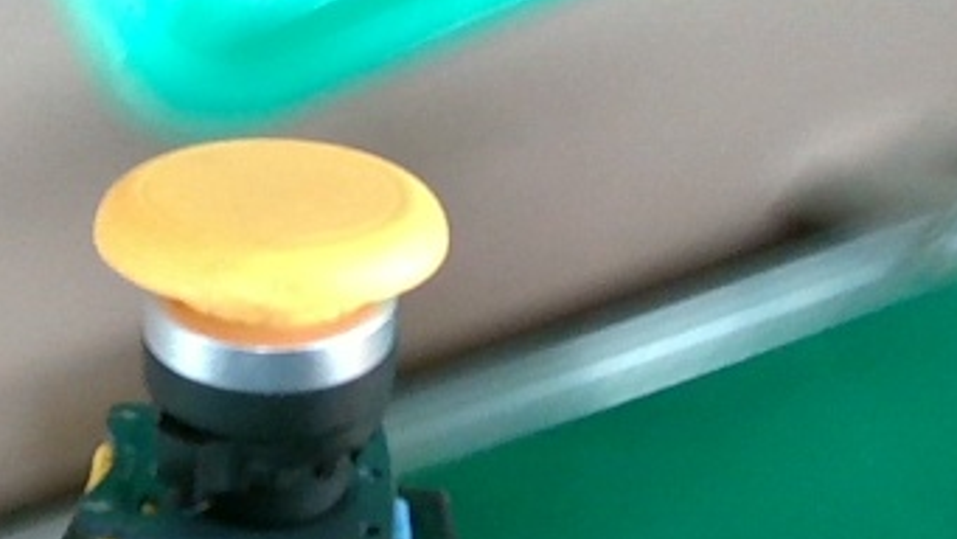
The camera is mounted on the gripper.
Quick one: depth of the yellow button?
12.9 cm
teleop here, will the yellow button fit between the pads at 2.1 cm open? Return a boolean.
False
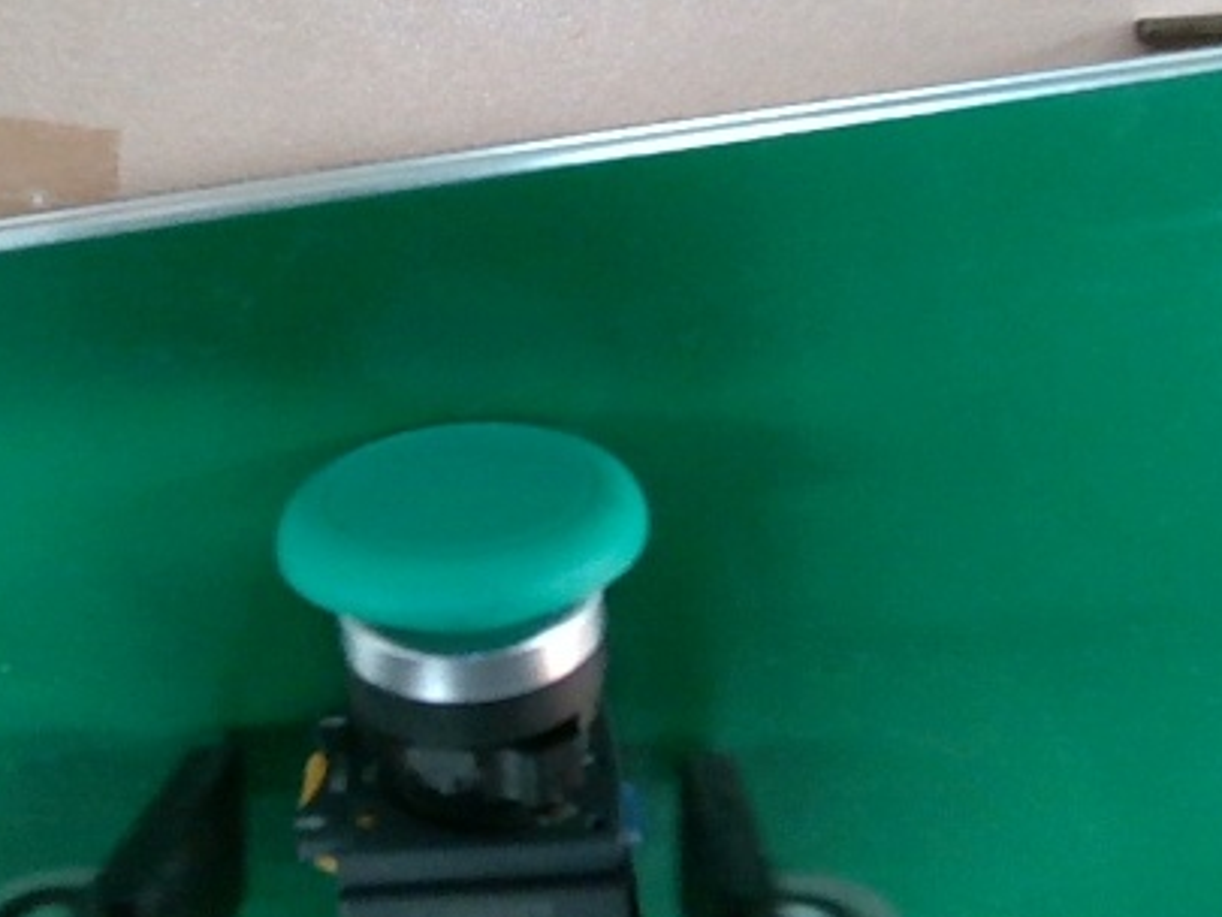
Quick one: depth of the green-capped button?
11.9 cm
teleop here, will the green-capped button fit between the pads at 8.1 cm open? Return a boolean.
True
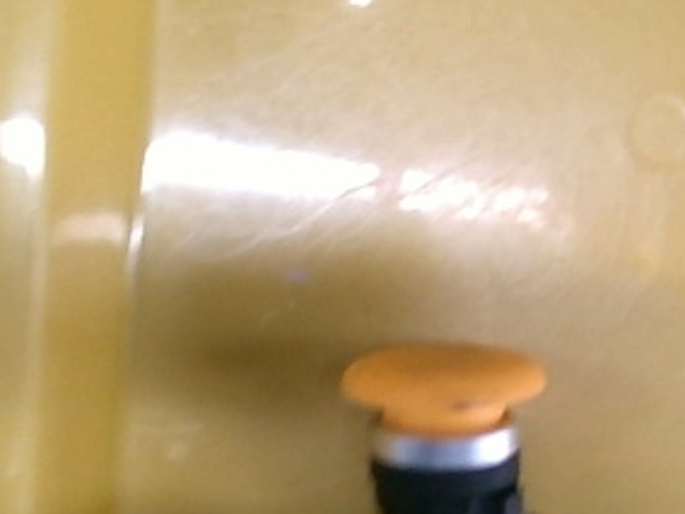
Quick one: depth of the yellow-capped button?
17.9 cm
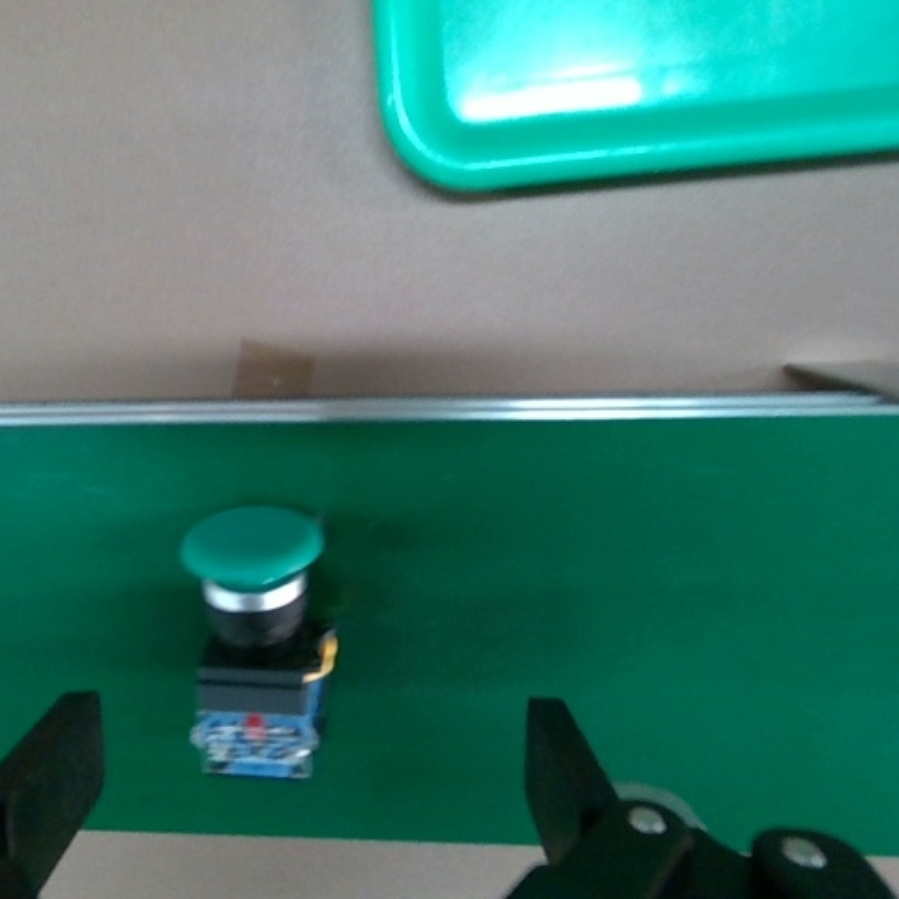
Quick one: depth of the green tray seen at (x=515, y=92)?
24.6 cm
